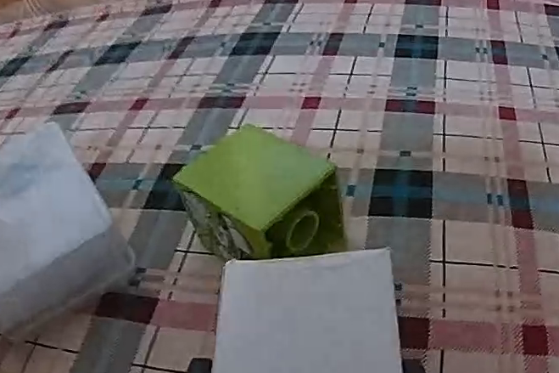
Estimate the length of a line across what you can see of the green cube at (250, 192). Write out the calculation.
Real size: about 4.6 cm
Opposite edges: (181, 198), (338, 185)
Size in the image = sqrt((338 - 181)^2 + (198 - 185)^2) = 158 px
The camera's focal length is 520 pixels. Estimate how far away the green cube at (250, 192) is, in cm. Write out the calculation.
Depth = focal length * real size / size in the image = 520 * 4.6 / 158 = 15.1 cm
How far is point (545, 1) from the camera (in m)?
0.267
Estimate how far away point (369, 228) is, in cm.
16.9
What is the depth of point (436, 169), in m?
0.185
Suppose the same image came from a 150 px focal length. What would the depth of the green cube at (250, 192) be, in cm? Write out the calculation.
Depth = focal length * real size / size in the image = 150 * 4.6 / 158 = 4.4 cm
